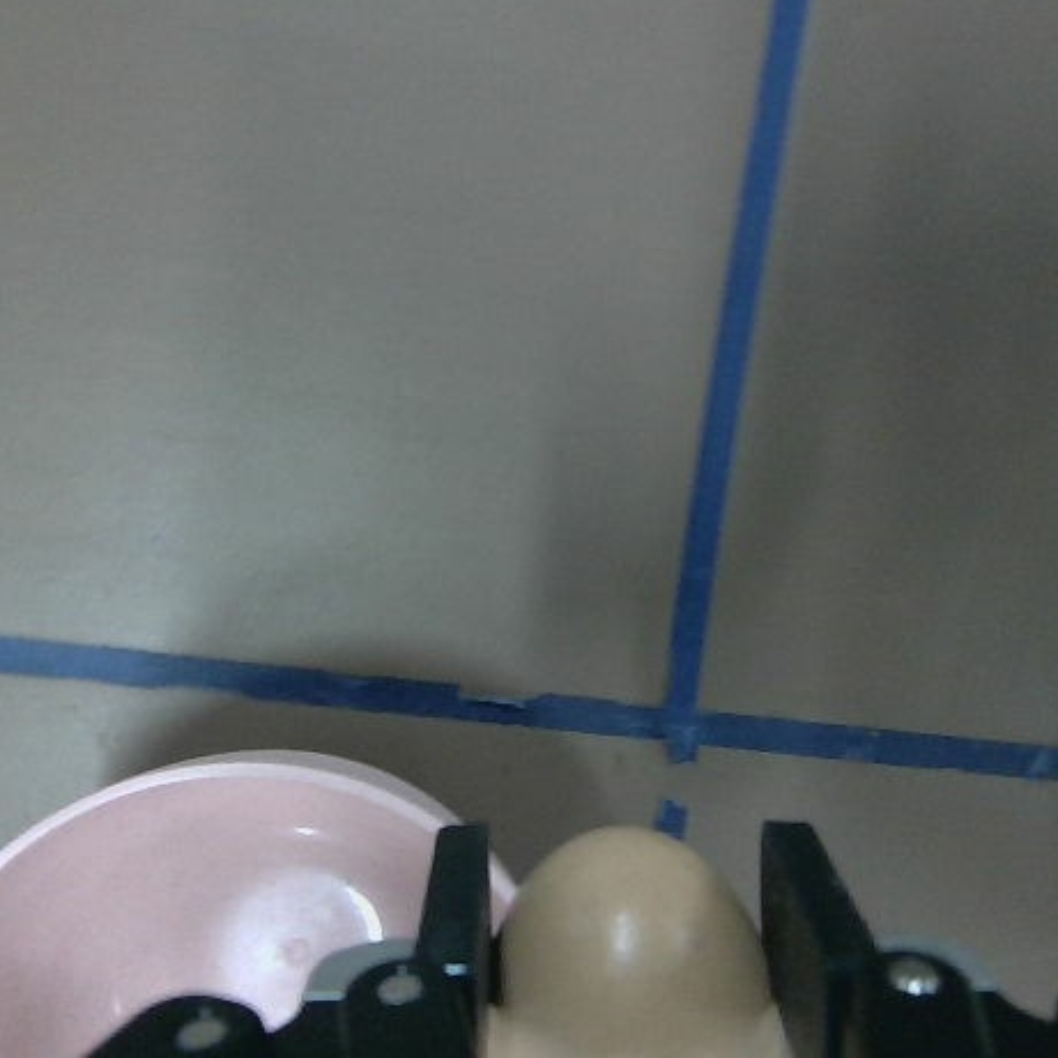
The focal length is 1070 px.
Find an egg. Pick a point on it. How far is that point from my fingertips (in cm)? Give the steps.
Where the fingertips would meet: pixel (622, 892), depth ~ 16.0 cm
Egg: pixel (633, 955), depth ~ 13.8 cm
Forward = object depth - fingertip depth = 13.8 - 16.0 = -2.2 cm
Right of the fingertips ~ 0.0 cm
Down from the fingertips ~ 0.0 cm
Straight-line distance = sqrt(forward**2 + right**2 + down**2) = sqrt((-2.2)**2 + 0.0**2 + 0.0**2) = 2.2 cm
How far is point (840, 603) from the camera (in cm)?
30.1
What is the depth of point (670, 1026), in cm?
13.6
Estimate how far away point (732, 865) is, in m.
0.306
